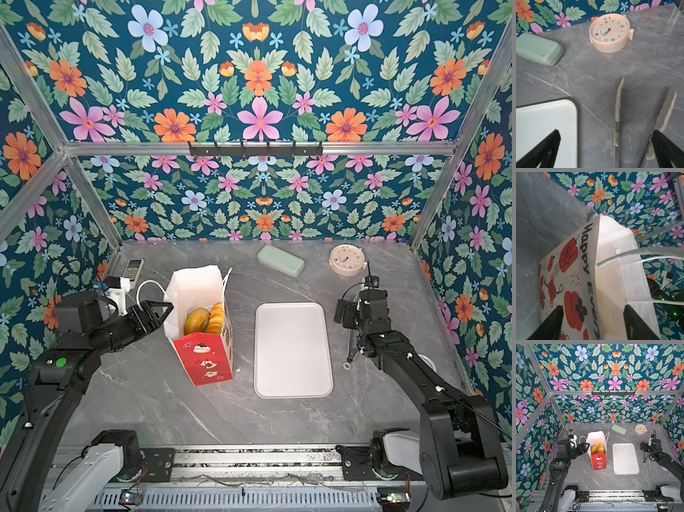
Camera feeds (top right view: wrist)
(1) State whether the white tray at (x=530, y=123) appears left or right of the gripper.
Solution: left
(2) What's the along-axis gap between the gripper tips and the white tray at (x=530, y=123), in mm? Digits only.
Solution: 101
